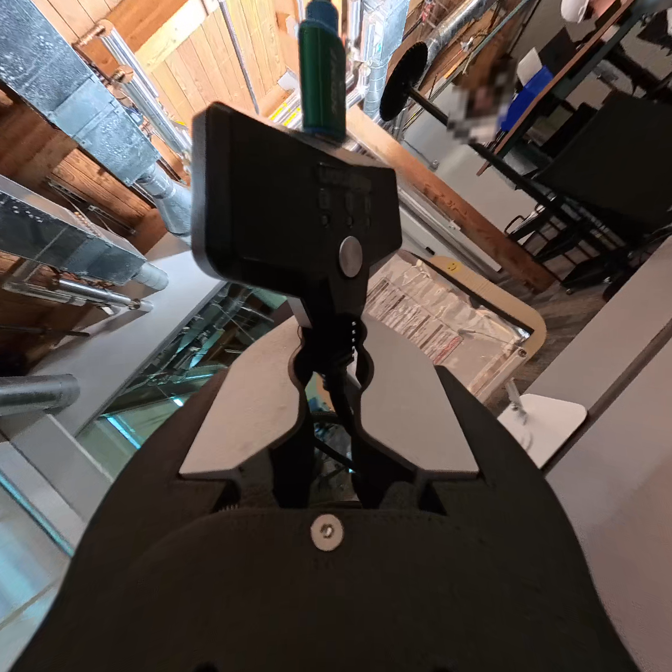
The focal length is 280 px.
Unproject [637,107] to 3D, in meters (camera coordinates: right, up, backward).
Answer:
(0.904, 0.685, -0.847)

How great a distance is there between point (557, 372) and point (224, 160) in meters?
0.676

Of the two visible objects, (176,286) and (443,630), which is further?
(176,286)

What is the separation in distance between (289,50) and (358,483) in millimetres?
3814

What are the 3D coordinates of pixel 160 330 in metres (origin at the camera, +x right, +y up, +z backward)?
(-1.744, 0.051, -2.807)

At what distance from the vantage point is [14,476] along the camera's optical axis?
2.426 m

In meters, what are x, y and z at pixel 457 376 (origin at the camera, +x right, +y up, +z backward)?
(0.190, -0.064, -0.441)

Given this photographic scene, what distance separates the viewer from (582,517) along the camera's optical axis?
0.324 meters

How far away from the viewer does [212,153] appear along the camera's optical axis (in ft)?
0.212

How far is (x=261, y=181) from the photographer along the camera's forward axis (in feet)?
0.235

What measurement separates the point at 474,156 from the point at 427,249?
2.123 m

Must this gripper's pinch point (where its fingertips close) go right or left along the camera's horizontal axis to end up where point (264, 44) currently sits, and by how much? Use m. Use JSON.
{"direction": "left", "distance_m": 0.650}

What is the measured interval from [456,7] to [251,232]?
18.655ft

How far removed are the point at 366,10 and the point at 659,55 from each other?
3.042m

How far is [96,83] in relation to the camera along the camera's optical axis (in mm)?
1387

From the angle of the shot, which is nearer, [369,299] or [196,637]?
[196,637]

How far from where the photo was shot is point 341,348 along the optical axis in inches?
4.60

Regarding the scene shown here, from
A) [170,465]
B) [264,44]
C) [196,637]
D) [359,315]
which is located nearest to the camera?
[196,637]

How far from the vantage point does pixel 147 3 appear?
1.695 m

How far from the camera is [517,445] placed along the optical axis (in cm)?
7.0

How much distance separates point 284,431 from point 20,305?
3785 mm

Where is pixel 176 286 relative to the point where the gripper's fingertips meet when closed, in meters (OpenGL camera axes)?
(-1.601, 0.485, -2.682)

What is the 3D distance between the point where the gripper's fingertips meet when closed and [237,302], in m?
4.674

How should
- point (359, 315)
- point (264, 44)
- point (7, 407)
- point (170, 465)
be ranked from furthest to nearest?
point (264, 44), point (7, 407), point (359, 315), point (170, 465)

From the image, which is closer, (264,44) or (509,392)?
(509,392)

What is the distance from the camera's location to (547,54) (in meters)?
1.893

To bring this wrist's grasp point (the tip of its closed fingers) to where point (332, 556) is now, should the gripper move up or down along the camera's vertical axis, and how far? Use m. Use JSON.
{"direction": "down", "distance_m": 0.045}
